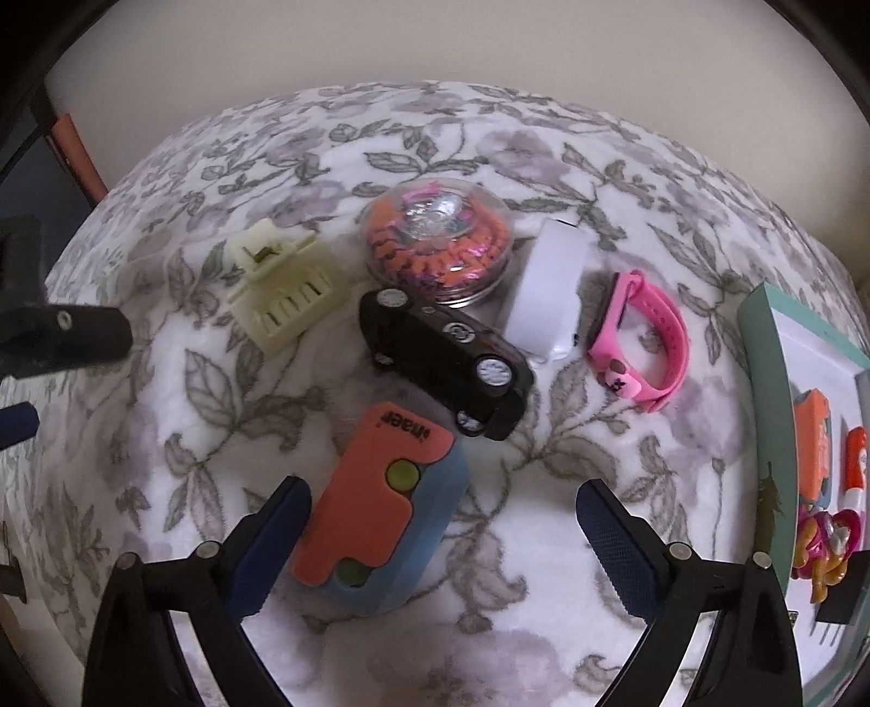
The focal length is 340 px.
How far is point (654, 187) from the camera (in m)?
0.190
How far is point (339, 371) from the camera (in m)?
0.139
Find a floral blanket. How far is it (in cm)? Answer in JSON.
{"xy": [493, 644], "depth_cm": 9.5}
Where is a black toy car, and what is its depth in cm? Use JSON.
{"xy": [442, 349], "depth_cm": 10.8}
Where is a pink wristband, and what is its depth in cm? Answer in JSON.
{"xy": [632, 290], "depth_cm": 14.2}
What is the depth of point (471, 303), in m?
0.142
